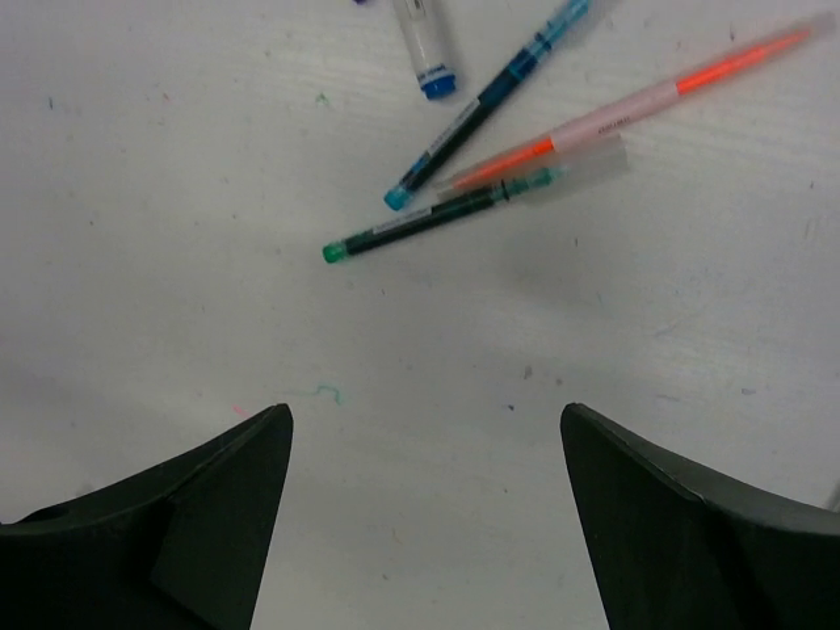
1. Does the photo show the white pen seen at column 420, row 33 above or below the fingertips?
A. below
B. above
B.
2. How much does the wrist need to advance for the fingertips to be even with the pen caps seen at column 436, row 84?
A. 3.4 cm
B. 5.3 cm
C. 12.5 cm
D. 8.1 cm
C.
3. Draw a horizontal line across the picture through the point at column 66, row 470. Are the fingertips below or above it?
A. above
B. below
A.
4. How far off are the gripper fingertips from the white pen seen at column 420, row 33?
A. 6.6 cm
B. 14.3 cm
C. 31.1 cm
B.
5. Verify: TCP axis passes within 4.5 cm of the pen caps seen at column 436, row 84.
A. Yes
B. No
A.
